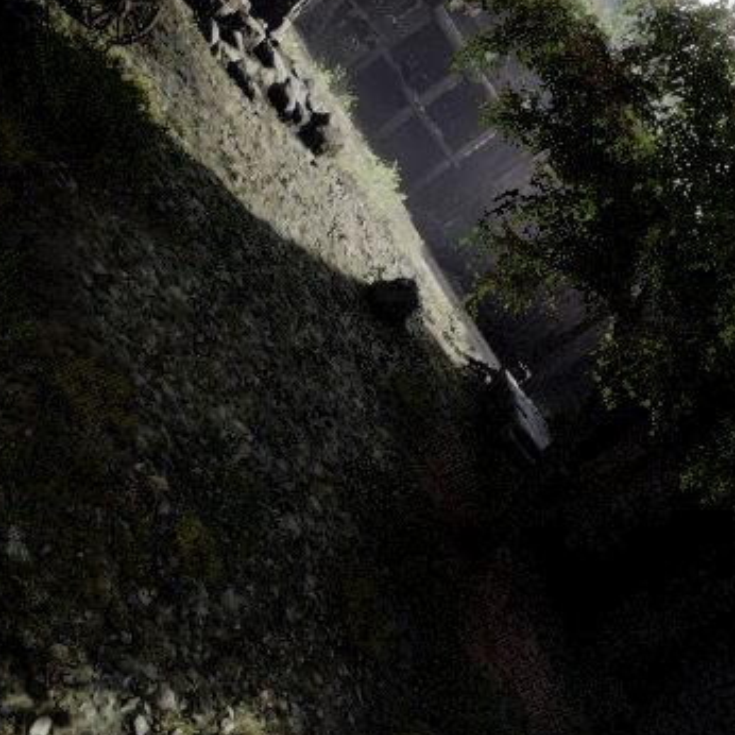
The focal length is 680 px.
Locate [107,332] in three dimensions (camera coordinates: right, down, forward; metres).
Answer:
(-2.62, -0.32, 6.70)

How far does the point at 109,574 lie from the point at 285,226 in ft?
28.8

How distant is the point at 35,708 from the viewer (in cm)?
383

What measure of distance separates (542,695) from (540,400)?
2265cm

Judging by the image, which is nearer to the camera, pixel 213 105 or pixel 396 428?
pixel 396 428

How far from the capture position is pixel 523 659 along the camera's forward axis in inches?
448

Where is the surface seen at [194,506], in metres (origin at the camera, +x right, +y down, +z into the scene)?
(-1.66, 1.34, 6.23)

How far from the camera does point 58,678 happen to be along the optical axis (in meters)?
4.07

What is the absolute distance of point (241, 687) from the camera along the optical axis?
5.40 m

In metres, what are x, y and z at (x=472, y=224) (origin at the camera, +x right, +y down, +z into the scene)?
(5.51, -7.48, 39.20)

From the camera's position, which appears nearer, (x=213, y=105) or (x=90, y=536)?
(x=90, y=536)

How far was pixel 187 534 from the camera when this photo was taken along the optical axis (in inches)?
228

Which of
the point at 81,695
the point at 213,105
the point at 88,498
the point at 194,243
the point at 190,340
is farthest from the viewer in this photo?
the point at 213,105

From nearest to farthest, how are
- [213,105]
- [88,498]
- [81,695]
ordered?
1. [81,695]
2. [88,498]
3. [213,105]

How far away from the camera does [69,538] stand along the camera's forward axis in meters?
4.80

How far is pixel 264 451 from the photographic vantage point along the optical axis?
25.9 ft

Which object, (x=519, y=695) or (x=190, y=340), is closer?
(x=190, y=340)

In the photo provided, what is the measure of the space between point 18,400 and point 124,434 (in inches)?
38.6

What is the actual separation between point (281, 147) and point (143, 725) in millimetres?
12729

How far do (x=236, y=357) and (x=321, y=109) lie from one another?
13723 millimetres

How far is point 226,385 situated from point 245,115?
774 centimetres

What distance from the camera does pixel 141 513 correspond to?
5632 mm

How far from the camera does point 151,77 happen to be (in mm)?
10938
